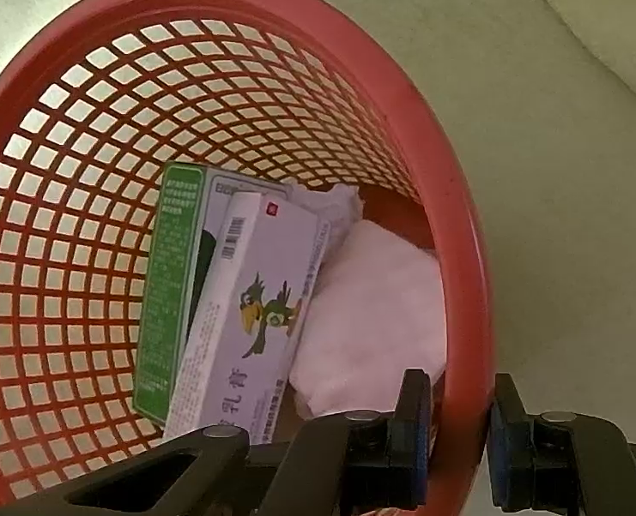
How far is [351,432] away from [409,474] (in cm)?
1.1

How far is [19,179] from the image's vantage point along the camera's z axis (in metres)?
0.21

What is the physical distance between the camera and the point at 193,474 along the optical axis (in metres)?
0.08

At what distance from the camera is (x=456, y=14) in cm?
30.8

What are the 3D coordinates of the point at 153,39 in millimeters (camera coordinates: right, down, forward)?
(-53, -65, 183)

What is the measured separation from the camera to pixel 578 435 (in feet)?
0.29

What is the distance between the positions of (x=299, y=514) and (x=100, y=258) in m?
0.20

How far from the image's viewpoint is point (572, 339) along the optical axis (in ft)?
0.89

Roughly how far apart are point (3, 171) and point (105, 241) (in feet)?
0.17

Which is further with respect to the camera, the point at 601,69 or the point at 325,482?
the point at 601,69

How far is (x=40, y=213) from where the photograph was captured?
222mm

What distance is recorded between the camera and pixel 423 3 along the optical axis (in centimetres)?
31.3

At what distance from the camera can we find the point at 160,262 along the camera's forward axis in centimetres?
23.8

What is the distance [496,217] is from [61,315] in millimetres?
195

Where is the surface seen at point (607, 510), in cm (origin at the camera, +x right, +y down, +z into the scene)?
(3.3, 3.0, 6.5)

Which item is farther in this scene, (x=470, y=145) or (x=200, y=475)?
(x=470, y=145)

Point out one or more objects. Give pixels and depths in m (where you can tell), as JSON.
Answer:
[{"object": "cartoon bird", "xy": [252, 311]}, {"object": "green-edged box", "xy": [169, 276], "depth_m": 0.237}]

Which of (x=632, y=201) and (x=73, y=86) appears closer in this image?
(x=73, y=86)
